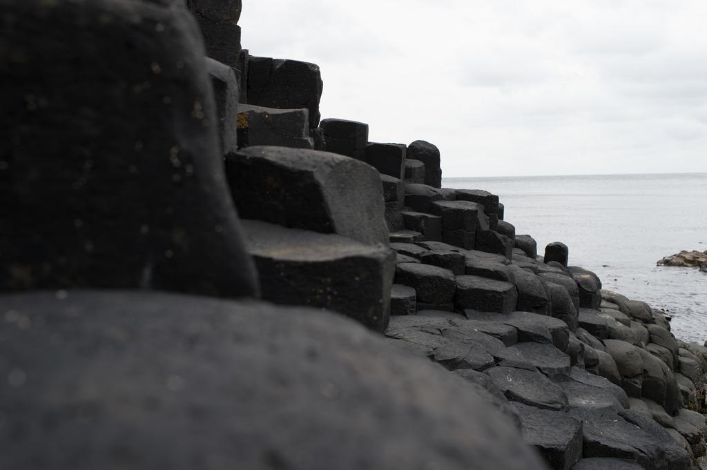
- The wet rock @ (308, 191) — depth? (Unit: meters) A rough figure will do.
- The wet rock @ (308, 191) is at a depth of 2.5m.
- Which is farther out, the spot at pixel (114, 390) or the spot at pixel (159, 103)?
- In terms of distance to the camera, between the spot at pixel (114, 390) and the spot at pixel (159, 103) the larger belongs to the spot at pixel (159, 103).
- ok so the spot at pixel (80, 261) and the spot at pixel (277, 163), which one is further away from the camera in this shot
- Of the two, the spot at pixel (80, 261) and the spot at pixel (277, 163), the farther is the spot at pixel (277, 163).
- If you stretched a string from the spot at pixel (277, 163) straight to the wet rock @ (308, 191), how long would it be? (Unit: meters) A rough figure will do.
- distance from the spot at pixel (277, 163) to the wet rock @ (308, 191) is roughly 0.1m
